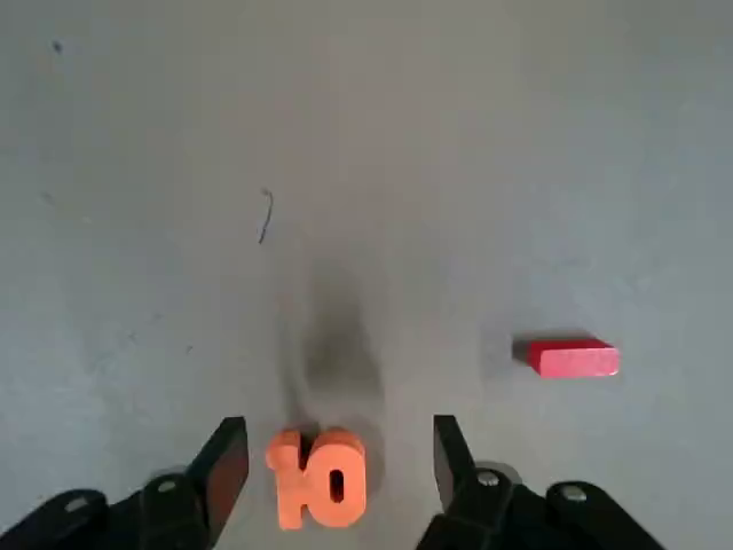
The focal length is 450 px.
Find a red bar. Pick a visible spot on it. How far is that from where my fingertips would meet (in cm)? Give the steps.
Where the fingertips would meet: pixel (343, 432), depth ≈ 15.6 cm
Red bar: pixel (575, 359), depth ≈ 17.4 cm
Ahead = object depth - fingertip depth = 17.4 - 15.6 = 1.8 cm
Right of the fingertips ≈ 9.0 cm
Down from the fingertips ≈ -2.2 cm
Straight-line distance = √(ahead² + right² + down²) = √(1.8² + 9.0² + (-2.2)²) = 9.4 cm
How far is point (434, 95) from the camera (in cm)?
17.0
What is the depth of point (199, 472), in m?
0.112
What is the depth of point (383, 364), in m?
0.184
